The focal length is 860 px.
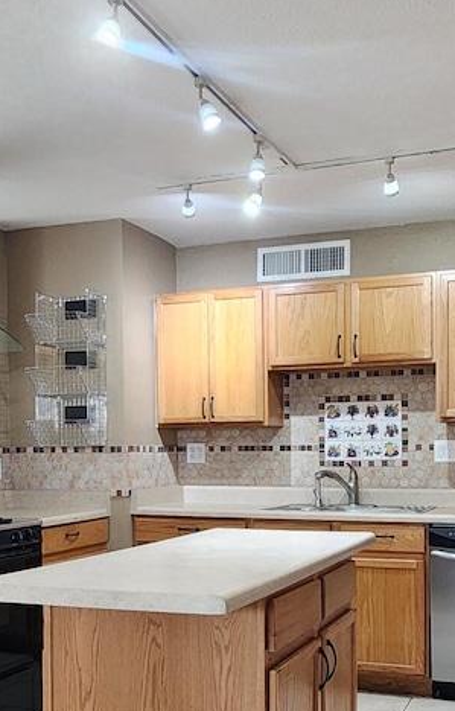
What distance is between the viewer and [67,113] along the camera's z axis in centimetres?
327

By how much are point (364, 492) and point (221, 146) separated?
213cm

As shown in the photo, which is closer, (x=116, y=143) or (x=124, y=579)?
(x=124, y=579)

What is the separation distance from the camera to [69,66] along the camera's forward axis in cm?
286

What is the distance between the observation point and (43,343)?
15.8 ft

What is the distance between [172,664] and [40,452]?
2.91 m

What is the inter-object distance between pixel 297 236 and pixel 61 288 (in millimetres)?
1398

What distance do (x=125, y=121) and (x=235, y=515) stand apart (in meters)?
2.07

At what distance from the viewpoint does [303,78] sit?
2.97 meters

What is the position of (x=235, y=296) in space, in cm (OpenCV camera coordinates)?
(4, -32, 488)

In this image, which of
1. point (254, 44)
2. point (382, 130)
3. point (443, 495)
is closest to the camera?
point (254, 44)

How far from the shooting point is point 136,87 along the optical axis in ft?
9.96

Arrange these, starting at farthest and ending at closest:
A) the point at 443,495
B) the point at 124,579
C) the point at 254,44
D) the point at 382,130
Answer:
the point at 443,495
the point at 382,130
the point at 254,44
the point at 124,579

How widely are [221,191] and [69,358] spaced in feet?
4.27

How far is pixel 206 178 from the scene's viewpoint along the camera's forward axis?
4.06m

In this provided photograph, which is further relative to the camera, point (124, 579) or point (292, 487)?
point (292, 487)

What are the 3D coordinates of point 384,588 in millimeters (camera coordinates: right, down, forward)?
(763, 1135, 4074)

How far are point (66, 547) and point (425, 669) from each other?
184 centimetres

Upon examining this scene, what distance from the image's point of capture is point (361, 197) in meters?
4.39

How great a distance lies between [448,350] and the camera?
4394 mm

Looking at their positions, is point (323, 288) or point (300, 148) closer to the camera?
point (300, 148)

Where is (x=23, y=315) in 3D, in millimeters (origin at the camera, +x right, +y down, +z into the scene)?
(-1154, -214, 4917)

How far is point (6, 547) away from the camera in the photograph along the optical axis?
3.64 metres
